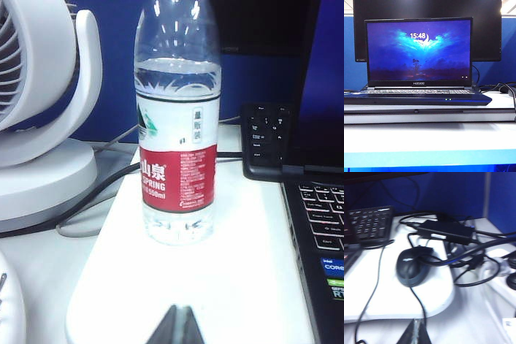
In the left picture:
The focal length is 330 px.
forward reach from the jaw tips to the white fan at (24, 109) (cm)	25.4
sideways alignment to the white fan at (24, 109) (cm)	18.0 left
